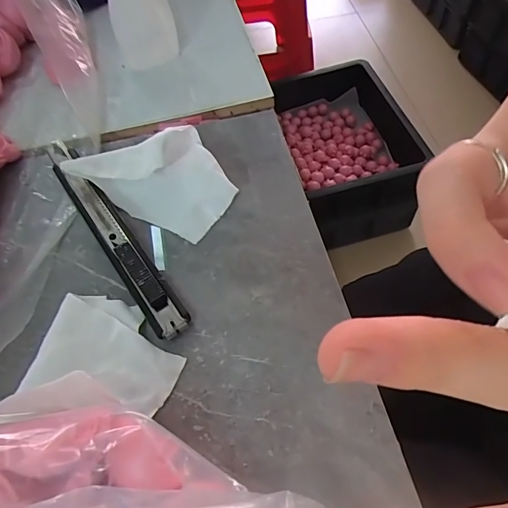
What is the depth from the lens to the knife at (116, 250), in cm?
19.5
